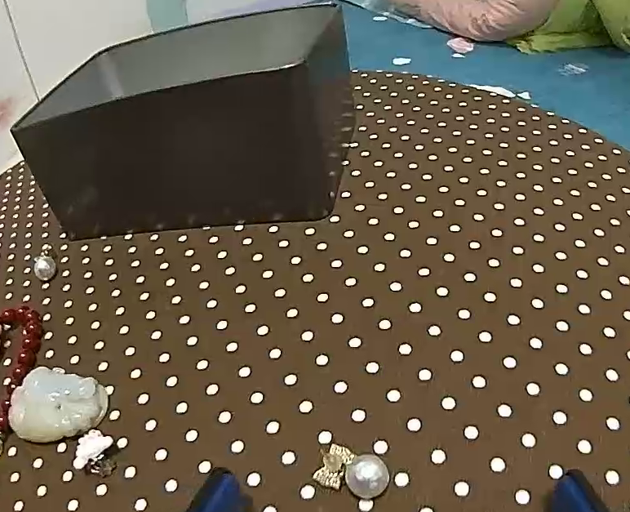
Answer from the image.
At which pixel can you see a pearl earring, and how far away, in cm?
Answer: x=357, y=472, 11.9 cm
